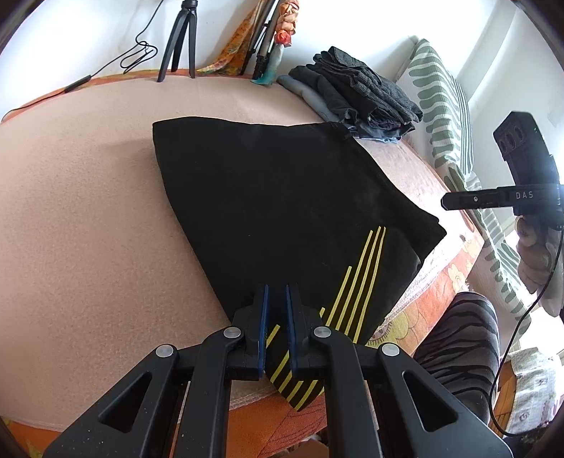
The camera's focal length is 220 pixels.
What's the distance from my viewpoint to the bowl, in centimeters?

no bowl visible

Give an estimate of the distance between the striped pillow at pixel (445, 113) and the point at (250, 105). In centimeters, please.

approx. 66.0 cm

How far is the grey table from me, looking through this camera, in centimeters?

not in the image

